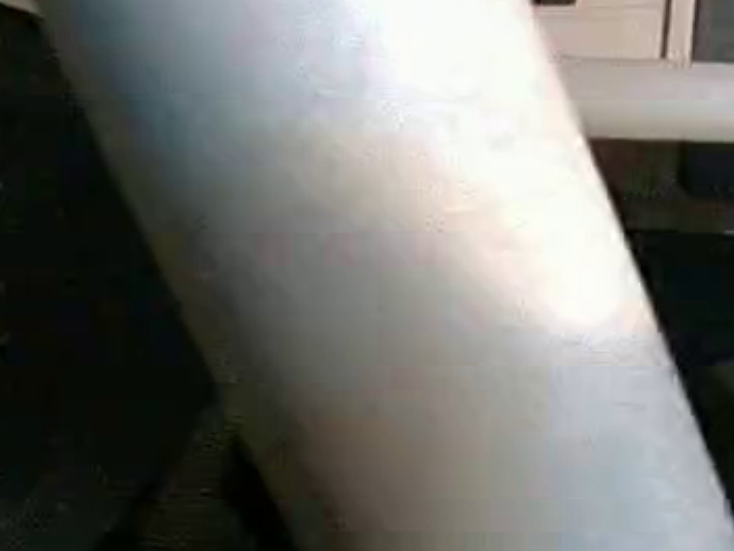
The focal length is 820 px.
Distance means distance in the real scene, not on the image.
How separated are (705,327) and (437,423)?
494mm

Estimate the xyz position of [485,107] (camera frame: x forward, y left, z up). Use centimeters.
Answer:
(6.4, -0.9, 1.3)

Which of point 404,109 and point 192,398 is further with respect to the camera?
point 192,398

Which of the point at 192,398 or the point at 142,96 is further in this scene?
the point at 192,398

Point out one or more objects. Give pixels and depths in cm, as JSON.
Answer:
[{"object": "leg", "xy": [416, 321], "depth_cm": 6.4}]

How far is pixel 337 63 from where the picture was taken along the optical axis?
0.062 metres

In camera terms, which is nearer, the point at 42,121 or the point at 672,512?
the point at 672,512

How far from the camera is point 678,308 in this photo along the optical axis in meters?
0.518

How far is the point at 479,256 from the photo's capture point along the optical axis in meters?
0.064

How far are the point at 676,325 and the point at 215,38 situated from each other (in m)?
0.504

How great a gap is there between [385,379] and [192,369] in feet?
0.847

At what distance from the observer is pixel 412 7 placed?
0.063m

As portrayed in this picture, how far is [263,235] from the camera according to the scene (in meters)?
0.065

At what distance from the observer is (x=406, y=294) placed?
0.209ft

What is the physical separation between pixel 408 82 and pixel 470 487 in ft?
0.105

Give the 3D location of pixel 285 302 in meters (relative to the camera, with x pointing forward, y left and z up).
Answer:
(0.066, 0.006, -0.002)

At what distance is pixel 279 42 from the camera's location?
2.44 inches

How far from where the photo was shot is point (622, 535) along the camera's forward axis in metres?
0.065
